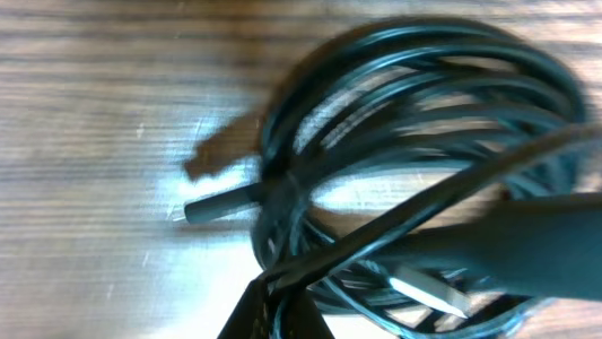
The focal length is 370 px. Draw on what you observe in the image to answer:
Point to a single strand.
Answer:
(439, 197)

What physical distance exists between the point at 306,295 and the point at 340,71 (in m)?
0.058

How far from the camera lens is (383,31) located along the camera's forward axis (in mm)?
97

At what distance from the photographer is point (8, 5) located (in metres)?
0.085

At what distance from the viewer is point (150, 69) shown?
0.097 m

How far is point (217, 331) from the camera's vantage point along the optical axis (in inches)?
6.52

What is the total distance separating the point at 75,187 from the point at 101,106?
0.032 m

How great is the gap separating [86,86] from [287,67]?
0.056 meters

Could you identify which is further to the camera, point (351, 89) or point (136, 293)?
point (136, 293)

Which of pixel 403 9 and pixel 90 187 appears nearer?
pixel 403 9

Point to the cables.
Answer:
(428, 92)

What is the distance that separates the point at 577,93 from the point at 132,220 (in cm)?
14.6

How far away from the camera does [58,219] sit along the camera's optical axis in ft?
0.400

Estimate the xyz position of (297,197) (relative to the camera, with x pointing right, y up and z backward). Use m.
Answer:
(-0.001, -0.009, -0.115)

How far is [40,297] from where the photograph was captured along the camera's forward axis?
143mm

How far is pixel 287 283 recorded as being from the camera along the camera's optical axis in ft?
0.292

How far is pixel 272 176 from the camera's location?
0.118 metres

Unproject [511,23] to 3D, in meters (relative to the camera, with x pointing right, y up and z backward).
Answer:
(0.056, 0.039, -0.100)

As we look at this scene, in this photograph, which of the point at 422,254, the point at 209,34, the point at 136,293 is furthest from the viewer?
the point at 136,293
